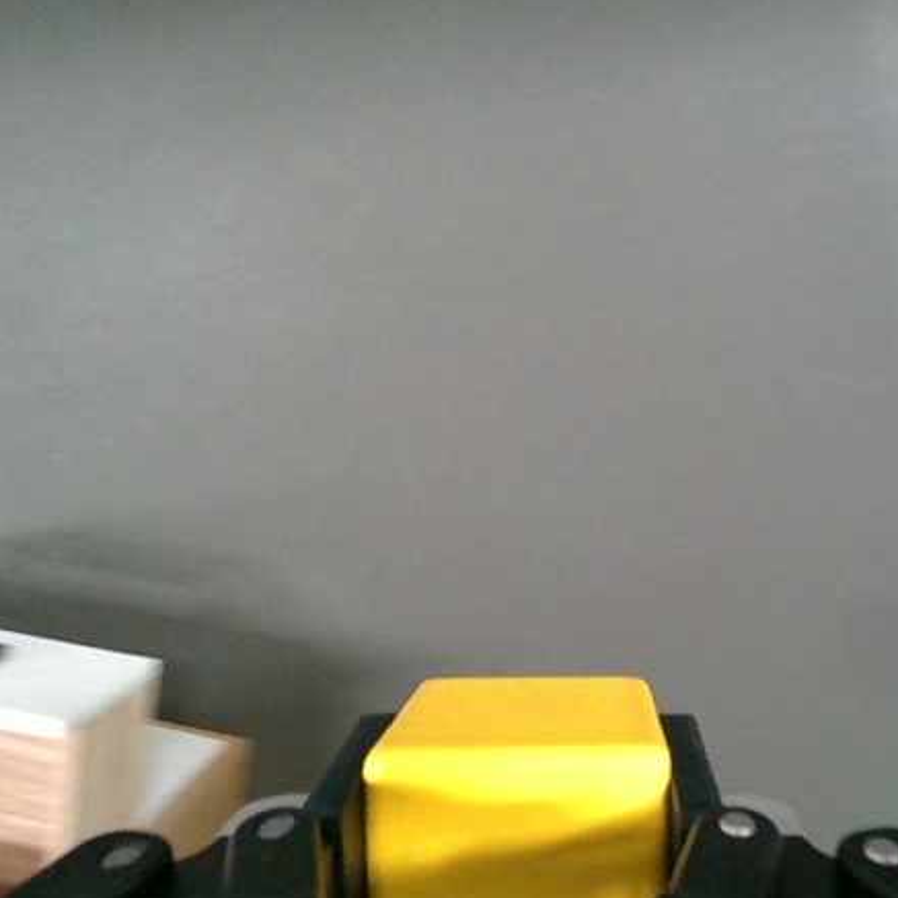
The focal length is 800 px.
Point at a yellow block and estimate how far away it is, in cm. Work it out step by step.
Pixel: (512, 790)
Edge pixels: (366, 827), (666, 827)
Apparent span = 666 - 366 = 300 px
Actual span ≈ 4.9 cm
Distance = focal length * actual span / apparent span = 800 * 4.9 / 300 = 13.1 cm
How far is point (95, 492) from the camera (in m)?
0.535
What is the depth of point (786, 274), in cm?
49.7
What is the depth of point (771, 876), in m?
0.103
